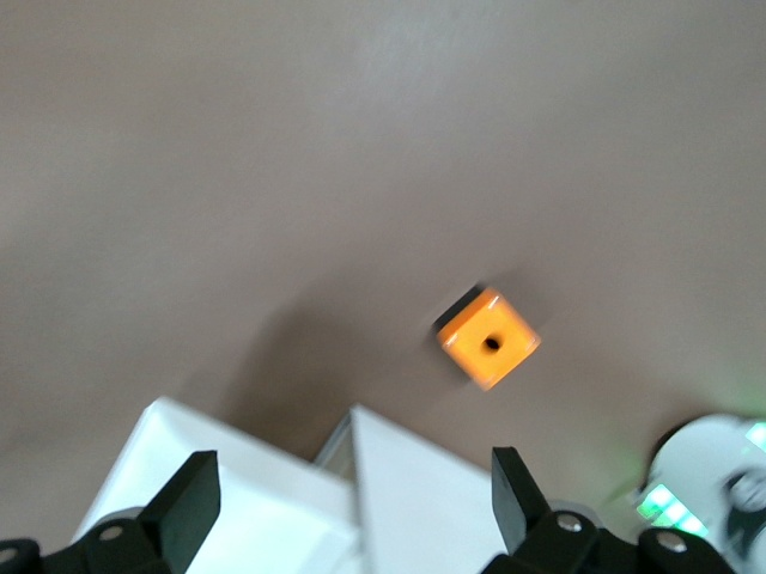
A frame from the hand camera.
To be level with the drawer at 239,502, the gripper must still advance 0.23 m.
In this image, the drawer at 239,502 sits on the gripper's left.
